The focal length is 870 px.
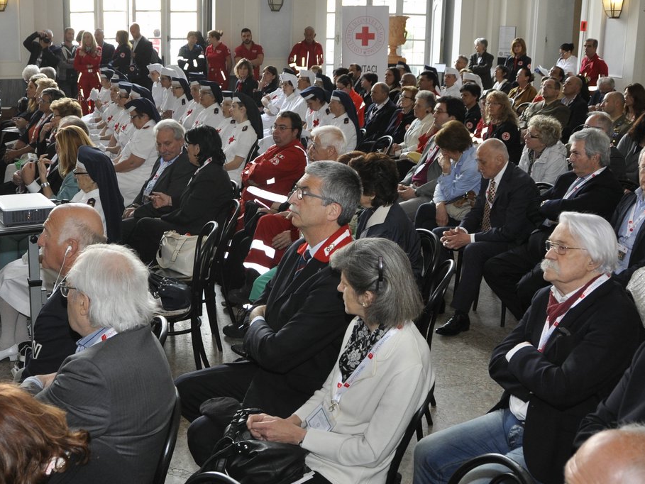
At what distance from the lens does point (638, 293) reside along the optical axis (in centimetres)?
407

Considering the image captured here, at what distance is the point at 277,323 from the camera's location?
341 cm

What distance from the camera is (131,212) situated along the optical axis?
6258 mm

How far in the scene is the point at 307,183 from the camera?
352cm

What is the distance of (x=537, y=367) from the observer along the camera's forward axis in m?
2.95

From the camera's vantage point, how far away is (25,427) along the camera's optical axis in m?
1.84

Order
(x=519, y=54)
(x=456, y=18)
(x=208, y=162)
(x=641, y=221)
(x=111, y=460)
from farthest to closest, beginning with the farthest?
(x=456, y=18) → (x=519, y=54) → (x=208, y=162) → (x=641, y=221) → (x=111, y=460)

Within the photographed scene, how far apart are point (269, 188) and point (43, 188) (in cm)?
178

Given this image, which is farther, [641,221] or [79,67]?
[79,67]

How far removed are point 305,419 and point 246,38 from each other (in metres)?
13.2

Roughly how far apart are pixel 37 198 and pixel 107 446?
9.52 ft

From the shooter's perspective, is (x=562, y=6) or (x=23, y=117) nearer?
(x=23, y=117)

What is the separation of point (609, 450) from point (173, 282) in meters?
3.28

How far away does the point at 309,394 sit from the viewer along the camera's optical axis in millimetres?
3244

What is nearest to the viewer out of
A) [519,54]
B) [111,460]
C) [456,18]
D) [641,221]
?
[111,460]

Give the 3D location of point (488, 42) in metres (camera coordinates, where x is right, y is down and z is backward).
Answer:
(3.16, -3.83, -16.91)

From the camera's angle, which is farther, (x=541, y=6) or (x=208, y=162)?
(x=541, y=6)

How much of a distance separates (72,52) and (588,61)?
8415mm

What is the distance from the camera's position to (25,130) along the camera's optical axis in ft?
31.3

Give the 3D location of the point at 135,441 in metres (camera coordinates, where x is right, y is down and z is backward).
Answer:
(-0.53, 0.57, -2.45)

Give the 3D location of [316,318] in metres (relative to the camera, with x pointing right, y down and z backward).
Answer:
(-0.03, 0.27, -3.13)

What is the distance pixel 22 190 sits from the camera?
694 centimetres

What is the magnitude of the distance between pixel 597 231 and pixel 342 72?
30.9 feet
